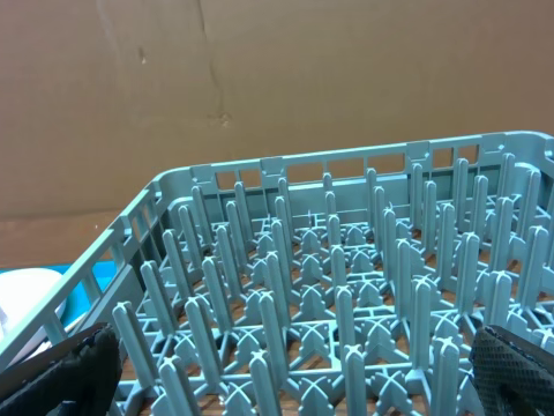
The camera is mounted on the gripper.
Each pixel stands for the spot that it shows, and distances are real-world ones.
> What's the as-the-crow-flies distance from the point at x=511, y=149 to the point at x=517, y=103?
0.129 m
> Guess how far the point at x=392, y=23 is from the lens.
0.509 m
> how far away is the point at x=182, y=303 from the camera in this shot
0.391 m
